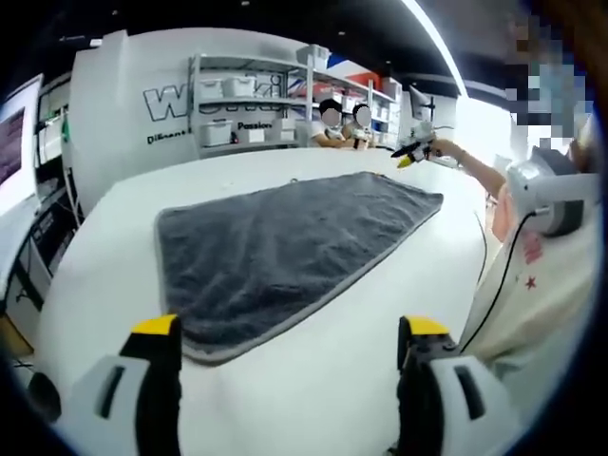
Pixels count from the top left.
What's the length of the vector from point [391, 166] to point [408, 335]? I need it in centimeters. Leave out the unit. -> 103.1
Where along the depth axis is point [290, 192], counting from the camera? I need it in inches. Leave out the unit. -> 17.6
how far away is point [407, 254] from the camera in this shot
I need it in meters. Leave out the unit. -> 0.274
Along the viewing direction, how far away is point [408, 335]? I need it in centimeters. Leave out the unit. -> 7.6
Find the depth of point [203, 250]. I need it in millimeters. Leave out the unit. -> 249
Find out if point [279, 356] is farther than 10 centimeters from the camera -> yes
